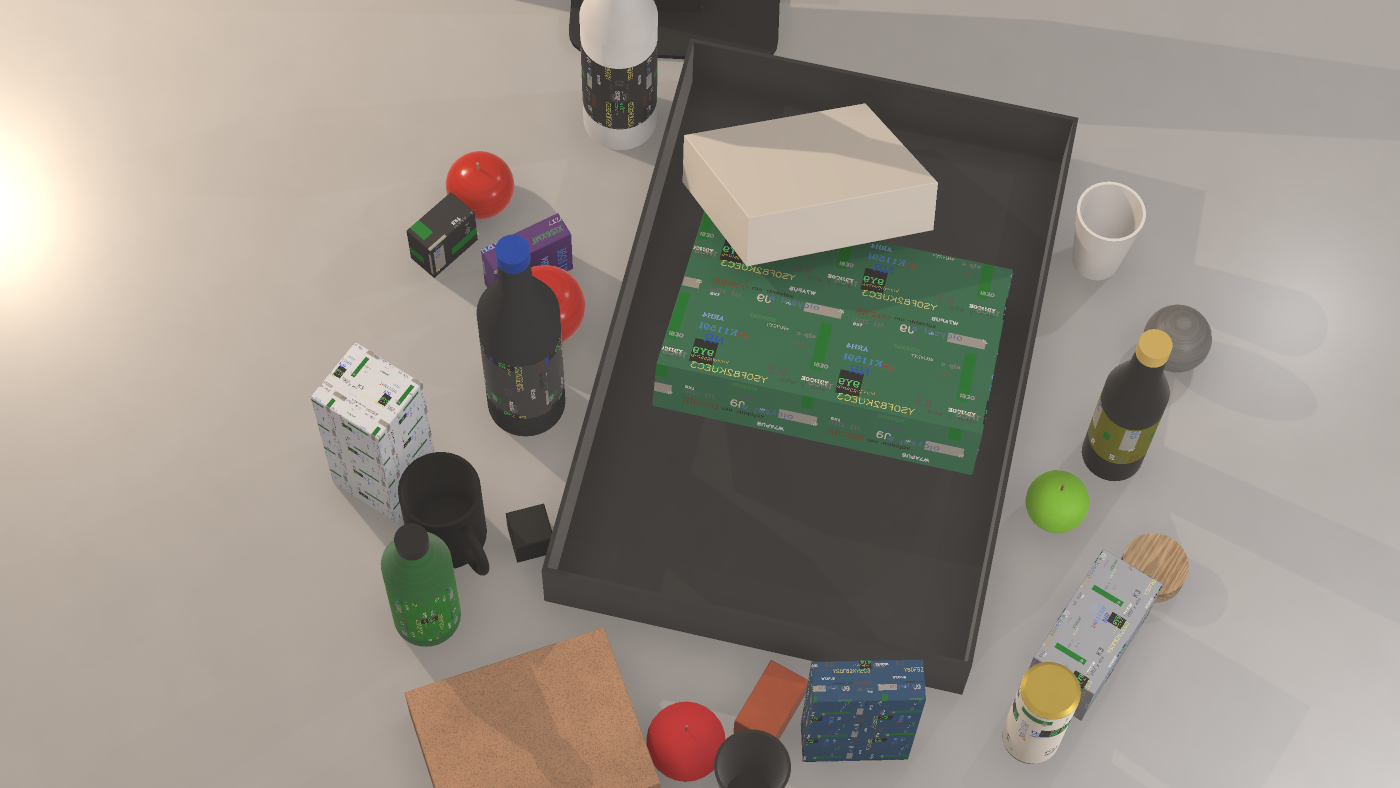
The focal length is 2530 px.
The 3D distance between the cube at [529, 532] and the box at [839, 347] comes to 0.34m.
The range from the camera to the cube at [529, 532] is 2.37m.
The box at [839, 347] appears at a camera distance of 2.39m.
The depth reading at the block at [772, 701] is 2.30m.
